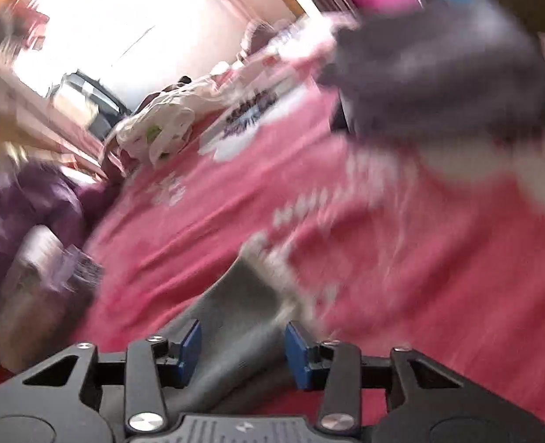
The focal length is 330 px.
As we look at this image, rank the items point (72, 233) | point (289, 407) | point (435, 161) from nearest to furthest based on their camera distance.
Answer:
point (289, 407) → point (435, 161) → point (72, 233)

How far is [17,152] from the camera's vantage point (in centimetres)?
109.6

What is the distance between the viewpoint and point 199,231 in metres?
0.361

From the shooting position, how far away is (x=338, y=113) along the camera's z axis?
30.0 cm

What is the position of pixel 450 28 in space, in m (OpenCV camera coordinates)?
(0.167, -0.180, 0.229)

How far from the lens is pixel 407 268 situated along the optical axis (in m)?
0.191

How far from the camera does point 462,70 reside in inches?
7.57

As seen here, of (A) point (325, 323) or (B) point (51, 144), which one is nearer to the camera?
(A) point (325, 323)

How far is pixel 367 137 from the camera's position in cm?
26.1

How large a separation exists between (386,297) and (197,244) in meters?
0.219

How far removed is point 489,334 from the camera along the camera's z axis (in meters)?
0.135

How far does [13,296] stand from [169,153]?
1.317 feet

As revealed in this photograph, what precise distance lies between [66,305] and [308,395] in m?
0.416

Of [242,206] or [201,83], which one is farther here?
[201,83]

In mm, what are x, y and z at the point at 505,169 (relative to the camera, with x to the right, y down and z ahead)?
(163, -40, 184)

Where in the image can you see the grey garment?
(237, 318)

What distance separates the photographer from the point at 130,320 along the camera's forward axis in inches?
13.34

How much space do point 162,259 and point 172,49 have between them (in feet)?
9.880
